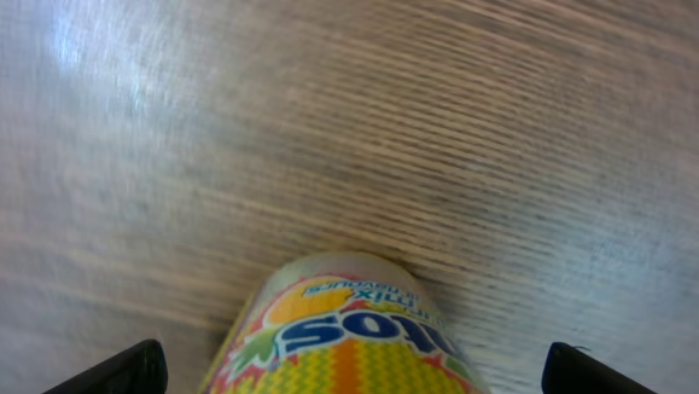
1. What's the distance from the claw tips to the tin can? No need to be exact.
about 35 mm
